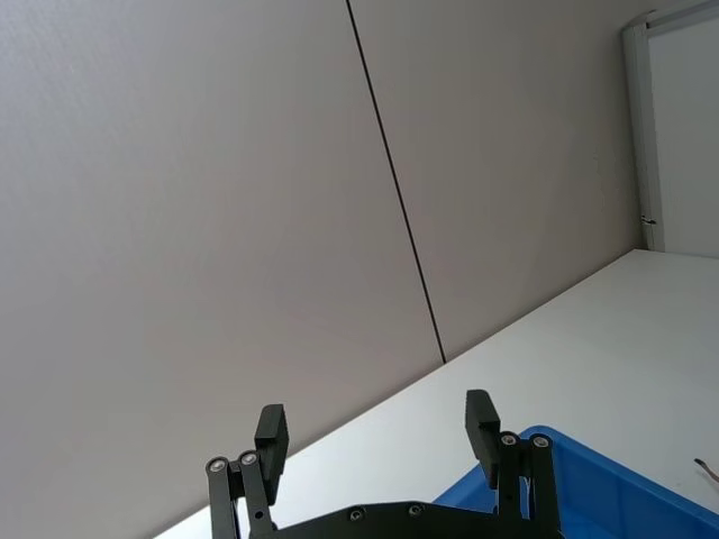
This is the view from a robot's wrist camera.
[request] Has point (303,408) got more than 30 inches of space between it and the camera? (yes/no)
[reply] No
[request] how far is it point (162,55) to point (698,113)
Use inches. Round it. Tell me briefly.
[reply] The distance of point (162,55) from point (698,113) is about 27 inches.
[request] Is point (485,519) set back farther from the camera than point (501,280)? (yes/no)
[reply] No
[request] When you look at this picture and think about how far things are from the camera, which would you say is nearer, point (698,113) or point (162,55)? Tell me briefly.
[reply] Of point (698,113) and point (162,55), nearest the camera position is point (162,55).
[request] Measure how much further back point (287,134) is relative to point (671,471). Use inches. Round it. Tell me briefly.
[reply] Depth-wise, point (287,134) exceeds point (671,471) by 4 inches.
[request] Report the point-to-point distance between point (501,280) and point (303,408). Use inches. Round it. Tell me briefly.
[reply] Taking depth into account, point (501,280) and point (303,408) are 13 inches apart.
